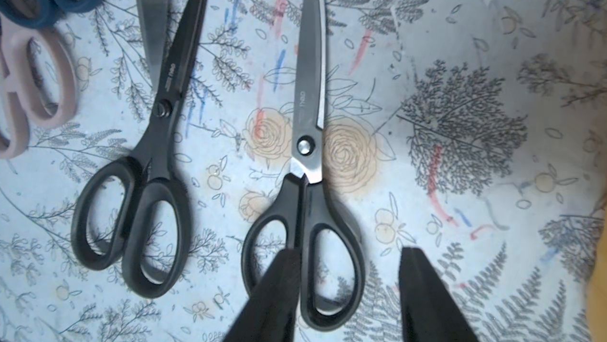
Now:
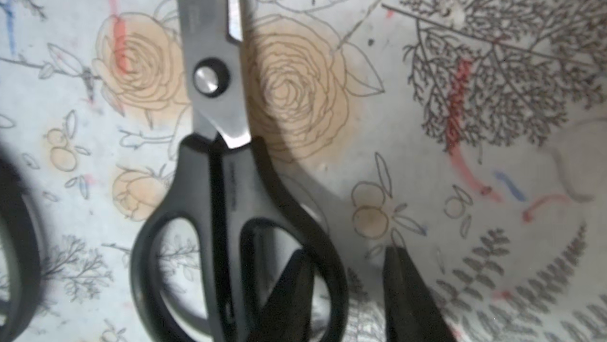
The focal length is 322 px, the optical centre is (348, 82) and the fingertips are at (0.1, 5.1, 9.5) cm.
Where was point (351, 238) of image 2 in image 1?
[373, 242]
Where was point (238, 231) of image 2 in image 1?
[310, 230]
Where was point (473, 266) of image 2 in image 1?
[443, 265]
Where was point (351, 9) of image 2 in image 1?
[381, 116]
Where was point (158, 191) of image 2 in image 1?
[265, 205]
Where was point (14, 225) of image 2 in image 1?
[184, 217]
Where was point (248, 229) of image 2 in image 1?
[316, 229]
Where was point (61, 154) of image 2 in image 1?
[213, 179]
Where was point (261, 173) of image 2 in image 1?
[325, 198]
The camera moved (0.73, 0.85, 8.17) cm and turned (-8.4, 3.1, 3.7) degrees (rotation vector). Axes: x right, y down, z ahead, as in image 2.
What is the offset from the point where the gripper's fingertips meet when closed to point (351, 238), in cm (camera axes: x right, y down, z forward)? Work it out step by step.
Match in image 1: (373, 242)
Lens distortion: small, but non-square pixels can throw off triangulation
Depth ≈ 9.6 cm
Right of the camera ≈ 0.1 cm
Down from the camera ≈ 4.3 cm
Offset = (right, down, depth) − fingertips = (0.1, 4.3, 9.6) − (0.1, 5.1, 9.5) = (0.0, -0.8, 0.1) cm
Between the fingers? yes
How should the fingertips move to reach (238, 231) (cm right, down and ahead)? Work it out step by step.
Match in image 1: (310, 230)
Lens distortion: small
Corrected for the turn = (310, 230) rotated by (8.4, -3.1, -3.7) degrees = (302, 179)
Parallax in x = 302 − 238 = 64 px
Pixels from centre = 302 − 348 = -46 px
Depth = (focal length × move right − pixels from centre × move ahead) / parallax = (322 × 0.73 − (-46) × 8.17) / 64 = (235.06 − (-375.82)) / 64 = 610.88 / 64 = 9.5 cm
Right of the camera ≈ -3.3 cm
Down from the camera ≈ 4.1 cm
Offset = (right, down, depth) − fingertips = (-3.3, 4.1, 9.5) − (0.1, 5.1, 9.5) = (-3.4, -1.0, 0.0) cm
Between the fingers? maybe
